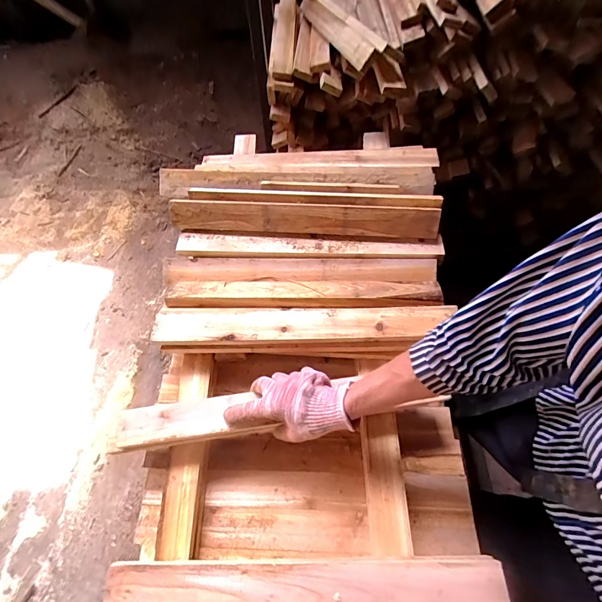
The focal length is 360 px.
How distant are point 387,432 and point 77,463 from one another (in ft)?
3.612

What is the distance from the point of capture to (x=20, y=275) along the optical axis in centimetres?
156.5

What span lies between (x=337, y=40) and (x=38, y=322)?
146.7cm

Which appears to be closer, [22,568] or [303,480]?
[303,480]

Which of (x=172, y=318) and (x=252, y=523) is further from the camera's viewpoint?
(x=172, y=318)

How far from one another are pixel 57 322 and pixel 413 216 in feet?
4.711

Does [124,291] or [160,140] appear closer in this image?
[124,291]

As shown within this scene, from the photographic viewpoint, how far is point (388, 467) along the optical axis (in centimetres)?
53.6

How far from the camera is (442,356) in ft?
1.266

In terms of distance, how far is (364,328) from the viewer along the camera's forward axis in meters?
0.570

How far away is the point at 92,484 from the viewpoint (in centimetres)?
113.7

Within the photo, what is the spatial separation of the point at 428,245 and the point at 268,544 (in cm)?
55.7

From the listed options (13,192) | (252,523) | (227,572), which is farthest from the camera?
(13,192)

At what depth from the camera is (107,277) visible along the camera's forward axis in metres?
1.537

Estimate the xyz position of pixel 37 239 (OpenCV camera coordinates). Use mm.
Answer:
(-1217, -284, 1654)

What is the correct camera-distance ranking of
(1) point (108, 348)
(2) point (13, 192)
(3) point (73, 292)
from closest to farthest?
1. (1) point (108, 348)
2. (3) point (73, 292)
3. (2) point (13, 192)

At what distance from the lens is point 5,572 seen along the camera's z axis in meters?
1.032

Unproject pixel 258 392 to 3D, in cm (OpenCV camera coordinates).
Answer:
(-6.3, 13.6, 53.1)

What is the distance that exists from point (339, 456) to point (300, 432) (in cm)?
12.8

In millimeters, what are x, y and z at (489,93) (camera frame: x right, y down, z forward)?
(454, -500, 865)

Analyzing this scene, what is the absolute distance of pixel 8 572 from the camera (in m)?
1.033

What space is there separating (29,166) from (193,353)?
2.071m

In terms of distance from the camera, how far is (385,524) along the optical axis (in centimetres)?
50.2
